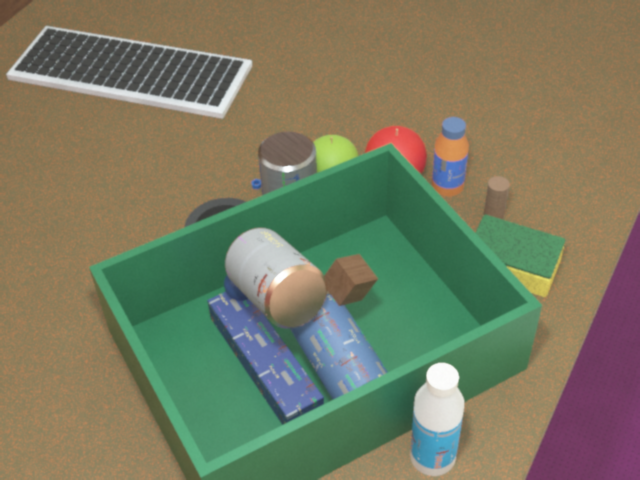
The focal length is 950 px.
The breadth of the bottle @ 450,158 is about 1.6 inches.
